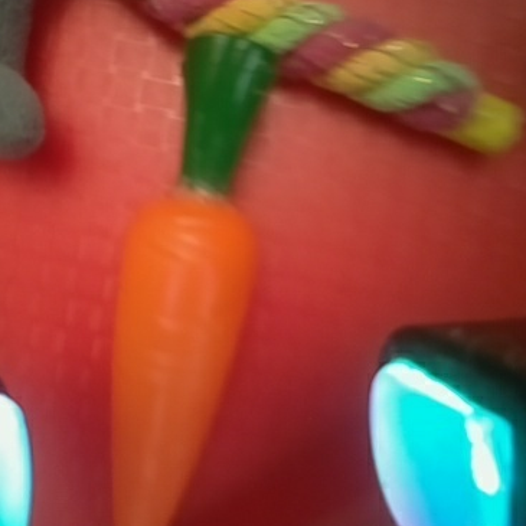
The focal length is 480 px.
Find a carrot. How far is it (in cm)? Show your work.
Position in the image: (189, 255)
Opposite edges: (119, 291), (246, 312)
Span in the image = sqrt((246 - 119)^2 + (312 - 291)^2) = 129 px
Real span: about 2.7 cm
Distance from the camera = focal length * real span / span in the image = 480 * 2.7 / 129 = 10.0 cm
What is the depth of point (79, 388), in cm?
12.3
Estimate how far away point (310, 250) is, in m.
0.118
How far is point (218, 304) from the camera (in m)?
0.097
